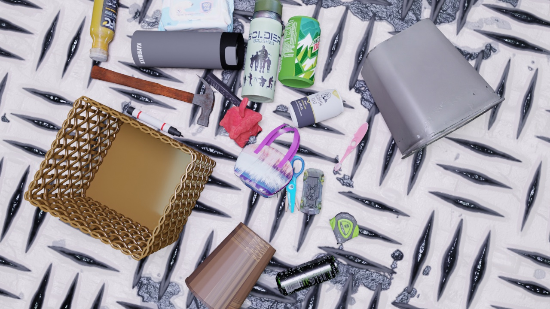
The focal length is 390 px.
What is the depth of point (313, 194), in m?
0.882
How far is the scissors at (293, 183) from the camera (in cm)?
89.7
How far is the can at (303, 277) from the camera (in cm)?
87.4
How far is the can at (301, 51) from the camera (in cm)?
89.8
